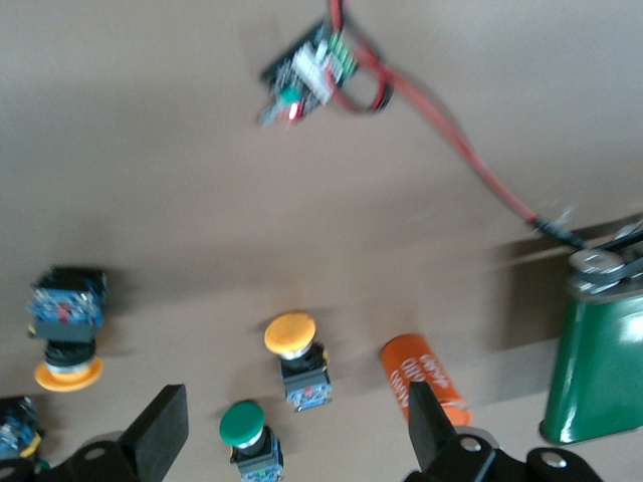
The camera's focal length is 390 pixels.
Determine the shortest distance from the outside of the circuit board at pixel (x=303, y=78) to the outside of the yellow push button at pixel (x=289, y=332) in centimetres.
14.2 cm.
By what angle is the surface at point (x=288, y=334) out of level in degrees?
79°.
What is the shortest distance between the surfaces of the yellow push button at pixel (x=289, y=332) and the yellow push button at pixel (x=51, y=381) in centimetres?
11.8 cm.
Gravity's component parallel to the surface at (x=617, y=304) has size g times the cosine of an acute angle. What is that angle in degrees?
88°.
